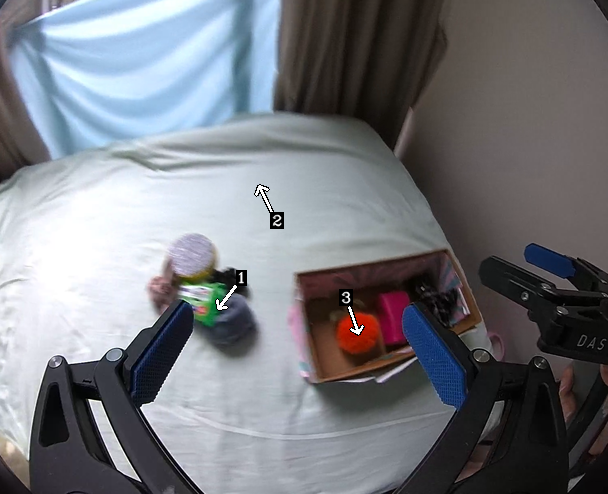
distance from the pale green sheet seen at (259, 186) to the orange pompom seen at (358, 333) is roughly 407 millimetres
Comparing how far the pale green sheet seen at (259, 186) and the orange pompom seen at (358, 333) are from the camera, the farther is the pale green sheet.
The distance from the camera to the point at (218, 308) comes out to 389 millimetres.
